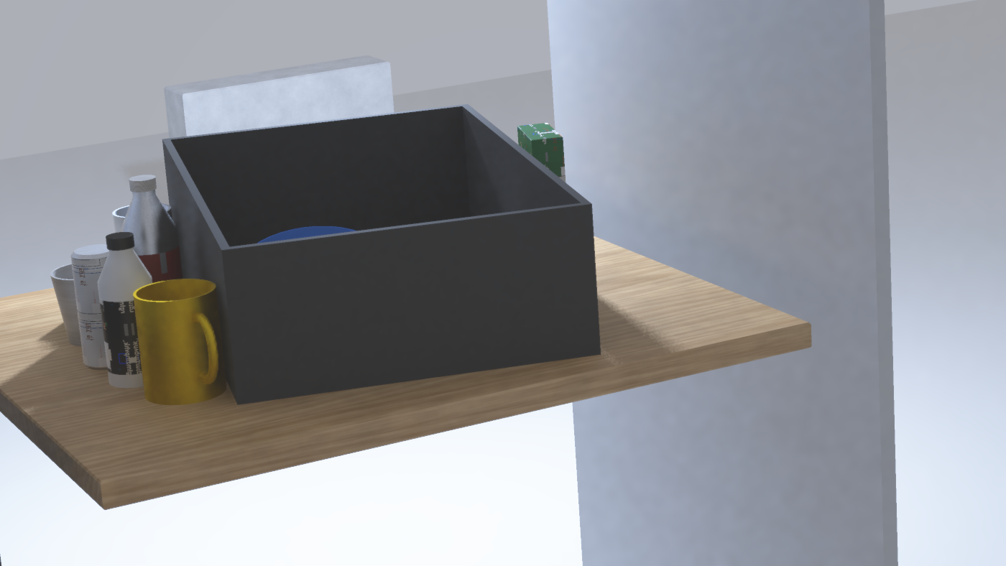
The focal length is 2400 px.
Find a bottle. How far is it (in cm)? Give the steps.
Position in the image: (121, 309)
Edges: (125, 232), (125, 387)
Apparent span = 387 − 232 = 155 px
Real span ≈ 17.1 cm
Distance from the camera = focal length × real span ÷ apparent span = 2400 × 17.1 ÷ 155 = 264.8 cm
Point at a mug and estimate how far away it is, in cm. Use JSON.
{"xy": [180, 341], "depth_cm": 253.8}
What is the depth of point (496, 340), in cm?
259.4
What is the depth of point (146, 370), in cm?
256.3
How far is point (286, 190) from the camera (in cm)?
310.6
